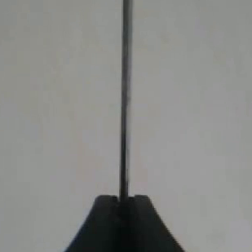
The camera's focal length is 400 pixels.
Q: Point (161, 36) — depth in m? Round it.
A: 0.24
Q: What is the Euclidean distance between the skewer seen at (125, 63) and point (94, 5) in m? Round it.
A: 0.04
Q: i need the depth for the skewer seen at (125, 63)
Measure in m. Round it.
A: 0.24
